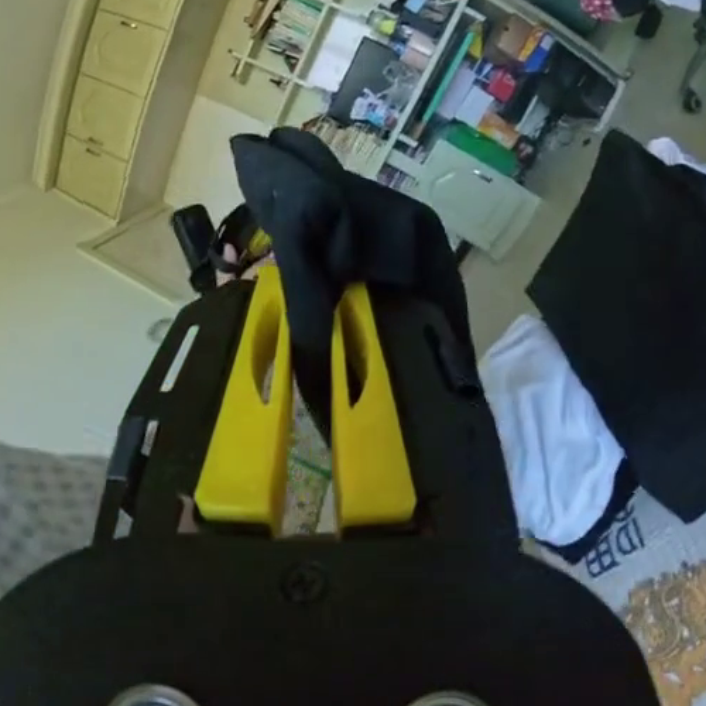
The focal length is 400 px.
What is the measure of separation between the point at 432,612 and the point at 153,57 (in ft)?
7.21

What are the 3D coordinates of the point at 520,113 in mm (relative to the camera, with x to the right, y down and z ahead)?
(842, -1107, 1601)

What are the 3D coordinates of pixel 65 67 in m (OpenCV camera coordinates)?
(-1.473, -1.411, 1.332)

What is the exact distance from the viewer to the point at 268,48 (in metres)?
1.65

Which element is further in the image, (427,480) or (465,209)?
(465,209)

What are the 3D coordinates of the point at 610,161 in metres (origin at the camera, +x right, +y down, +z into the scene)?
(0.276, -0.184, 0.336)

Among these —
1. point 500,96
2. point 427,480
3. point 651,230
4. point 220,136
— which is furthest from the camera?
point 220,136

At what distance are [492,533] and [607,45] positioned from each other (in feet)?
6.35

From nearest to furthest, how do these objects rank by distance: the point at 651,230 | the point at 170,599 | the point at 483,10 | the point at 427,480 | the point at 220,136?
the point at 170,599
the point at 427,480
the point at 651,230
the point at 483,10
the point at 220,136

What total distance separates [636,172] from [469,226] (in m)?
1.50

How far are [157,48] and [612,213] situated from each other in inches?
80.72

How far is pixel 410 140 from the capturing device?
155.2 cm

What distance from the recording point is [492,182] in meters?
1.58

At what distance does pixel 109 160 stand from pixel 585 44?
7.875 ft

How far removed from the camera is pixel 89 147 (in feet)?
5.58

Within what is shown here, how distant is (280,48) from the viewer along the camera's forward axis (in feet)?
5.40

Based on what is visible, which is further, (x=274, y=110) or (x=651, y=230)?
(x=274, y=110)

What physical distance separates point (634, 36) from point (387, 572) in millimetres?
1991

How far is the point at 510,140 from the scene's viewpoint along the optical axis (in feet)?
5.45

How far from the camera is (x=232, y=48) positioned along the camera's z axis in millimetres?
1690

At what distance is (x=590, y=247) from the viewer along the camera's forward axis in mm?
352

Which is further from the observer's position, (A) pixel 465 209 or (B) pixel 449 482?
(A) pixel 465 209

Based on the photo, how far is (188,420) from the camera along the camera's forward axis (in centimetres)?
7.2
